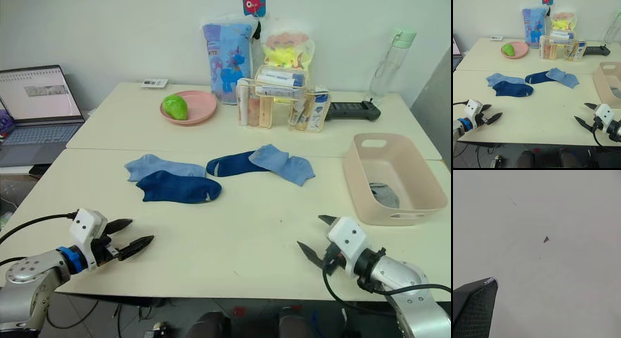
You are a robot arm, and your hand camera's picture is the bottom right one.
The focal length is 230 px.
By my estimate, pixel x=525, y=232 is 17.5 centimetres from the camera.
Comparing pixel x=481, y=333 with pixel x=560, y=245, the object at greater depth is pixel x=560, y=245.
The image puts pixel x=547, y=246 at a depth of 16.9 centimetres.
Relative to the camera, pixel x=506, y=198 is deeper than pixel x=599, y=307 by 5.3 centimetres.
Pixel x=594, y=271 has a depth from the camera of 16.0 centimetres.
